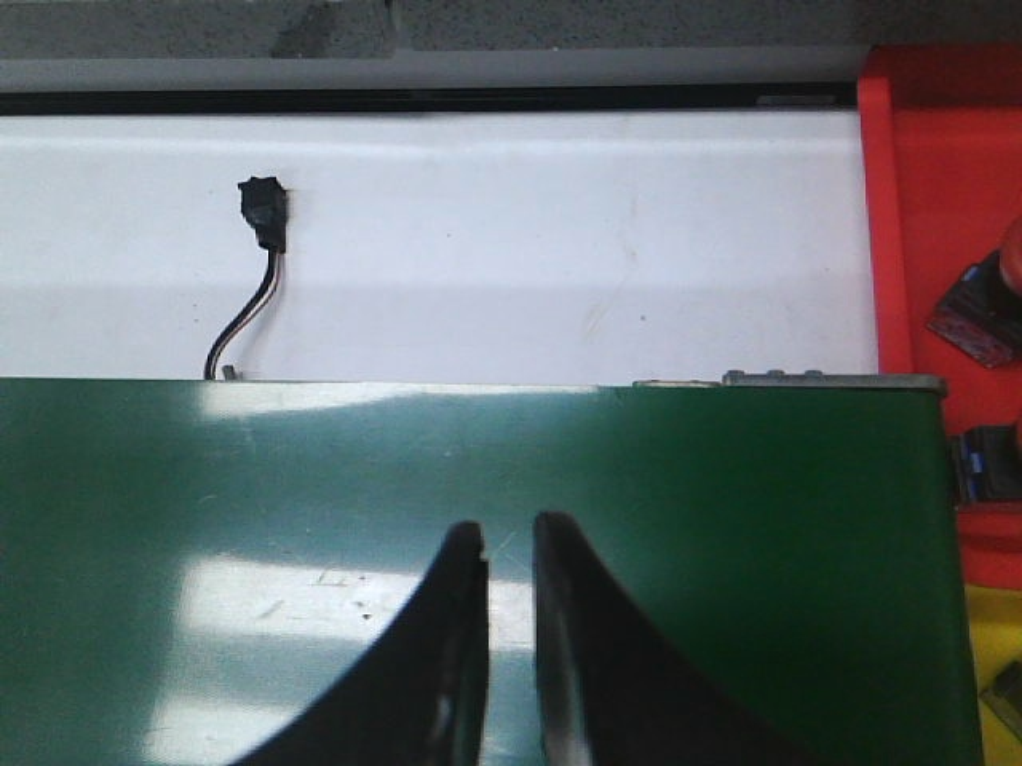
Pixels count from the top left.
To reach the small black connector at (264, 198), does the red tray at (938, 104) need to go left or right, judging by the image?
left
Is the small black connector at (264, 198) wider than a width of 0.01 metres?
yep
